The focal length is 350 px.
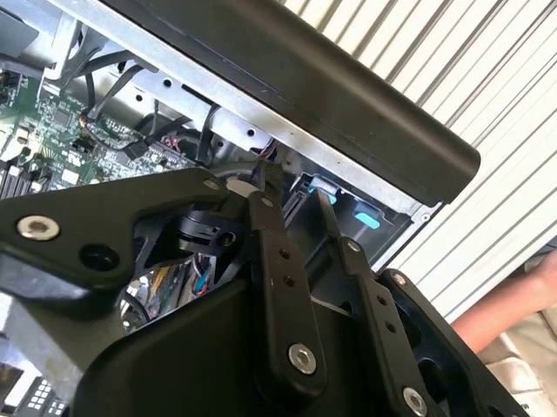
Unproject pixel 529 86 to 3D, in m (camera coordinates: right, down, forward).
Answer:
(0.240, -0.115, 0.324)

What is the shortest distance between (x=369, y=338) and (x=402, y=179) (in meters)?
0.115

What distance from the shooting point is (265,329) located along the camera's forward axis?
0.068 m

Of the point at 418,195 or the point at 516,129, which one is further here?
the point at 516,129

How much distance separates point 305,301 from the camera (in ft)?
0.261

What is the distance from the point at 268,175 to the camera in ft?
0.487

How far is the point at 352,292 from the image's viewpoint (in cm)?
9.7

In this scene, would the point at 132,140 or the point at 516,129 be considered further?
the point at 516,129

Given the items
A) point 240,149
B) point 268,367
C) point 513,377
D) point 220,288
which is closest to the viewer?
point 268,367

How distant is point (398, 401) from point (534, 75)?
0.372m

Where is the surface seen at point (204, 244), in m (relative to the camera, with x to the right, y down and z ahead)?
(-0.023, 0.012, 0.110)

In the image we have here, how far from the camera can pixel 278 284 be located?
0.080m

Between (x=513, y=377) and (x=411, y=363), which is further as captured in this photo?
(x=513, y=377)

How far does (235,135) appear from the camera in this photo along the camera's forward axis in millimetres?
234

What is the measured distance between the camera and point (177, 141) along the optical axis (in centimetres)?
30.6

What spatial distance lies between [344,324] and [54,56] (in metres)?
0.162

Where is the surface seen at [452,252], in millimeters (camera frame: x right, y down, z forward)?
(214, 55, 417)

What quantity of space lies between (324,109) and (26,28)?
0.215 m

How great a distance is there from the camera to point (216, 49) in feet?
0.470

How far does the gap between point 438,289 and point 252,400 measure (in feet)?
1.469

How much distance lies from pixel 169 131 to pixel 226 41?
0.175m

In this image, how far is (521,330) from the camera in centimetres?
63.5

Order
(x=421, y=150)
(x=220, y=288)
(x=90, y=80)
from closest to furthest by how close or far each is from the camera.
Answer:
(x=220, y=288) < (x=421, y=150) < (x=90, y=80)
